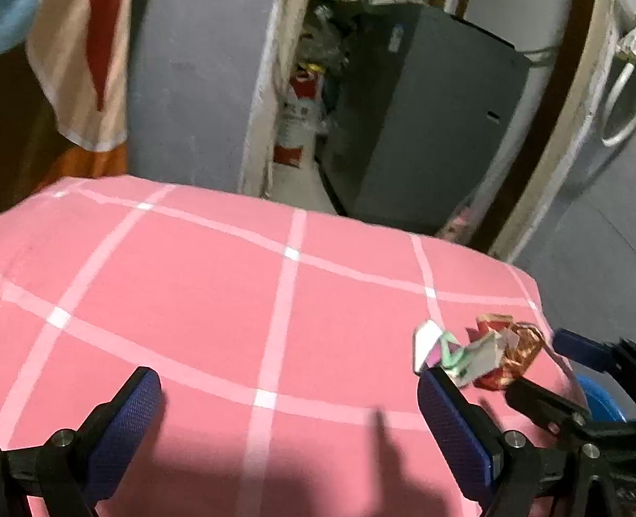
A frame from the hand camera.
> dist point (506,76) to point (447,281)?
[A] 20 centimetres [B] 35 centimetres [C] 59 centimetres [D] 103 centimetres
D
> Judging by depth only, is point (80,197) nearer to the viewer than point (506,76)?
[A] No [B] Yes
B
> Between point (347,11) and point (80,197), how far is it?
[A] 143 centimetres [B] 99 centimetres
A
> Estimate depth: point (85,43).
[A] 10 centimetres [B] 21 centimetres [C] 94 centimetres [D] 44 centimetres
B
> Which sits closer to the camera, point (347,11) or point (447,281), in this frame?
[A] point (347,11) [B] point (447,281)
B
> Under 60 centimetres from the camera, point (425,259)?
[A] No [B] Yes
B
> So how far is point (425,259) from point (85,43)?
[A] 59 centimetres [B] 40 centimetres
B
